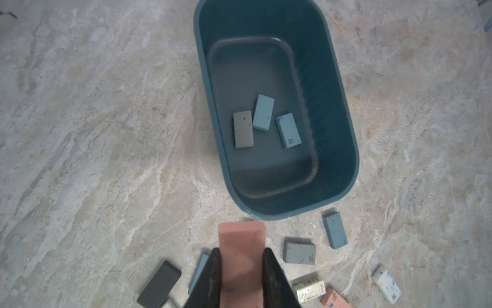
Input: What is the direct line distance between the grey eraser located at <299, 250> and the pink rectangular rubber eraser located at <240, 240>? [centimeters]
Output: 18.4
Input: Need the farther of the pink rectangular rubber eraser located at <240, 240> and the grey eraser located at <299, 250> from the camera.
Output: grey eraser
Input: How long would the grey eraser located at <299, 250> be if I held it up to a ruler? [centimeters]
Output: 4.6
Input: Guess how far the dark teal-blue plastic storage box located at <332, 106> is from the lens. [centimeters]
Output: 22.1
